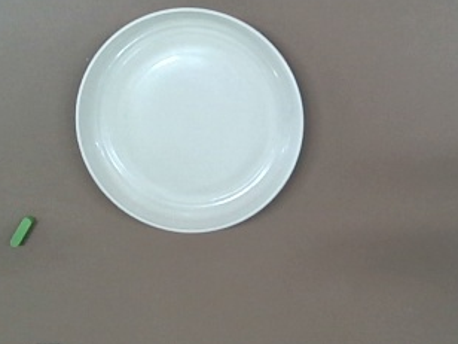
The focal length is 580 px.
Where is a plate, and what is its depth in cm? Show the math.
Pixel: (191, 121)
Opposite edges: (76, 119), (302, 119)
Size in pixels = 302 - 76 = 226 px
Physical size ≈ 19.7 cm
Depth = focal length · physical size / size in pixels = 580 · 19.7 / 226 = 50.6 cm
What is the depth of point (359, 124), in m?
0.533
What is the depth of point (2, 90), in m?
0.518
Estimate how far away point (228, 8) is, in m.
0.510
